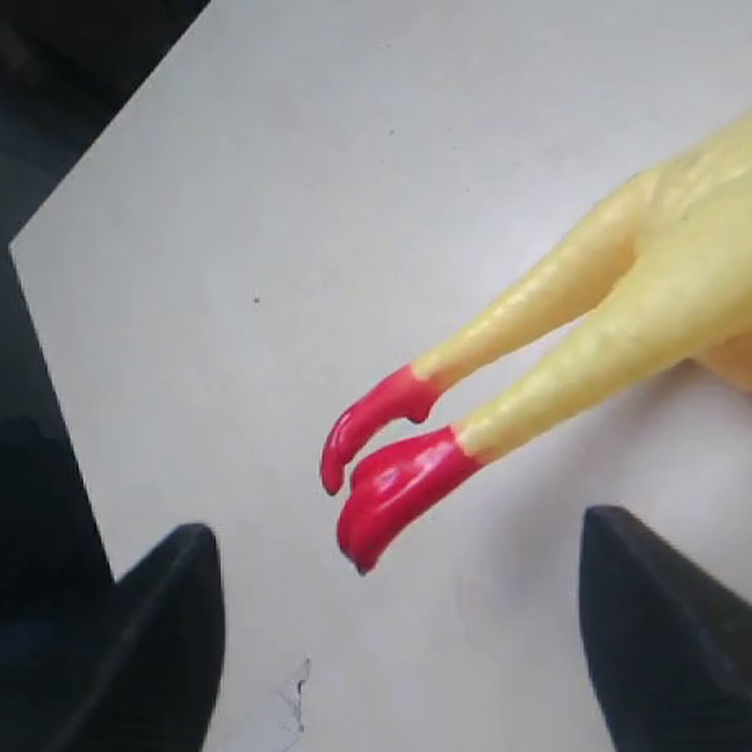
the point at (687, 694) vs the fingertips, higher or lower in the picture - lower
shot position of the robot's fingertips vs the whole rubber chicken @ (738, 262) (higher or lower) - lower
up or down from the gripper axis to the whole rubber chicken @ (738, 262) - up
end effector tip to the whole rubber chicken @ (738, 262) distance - 0.093 m
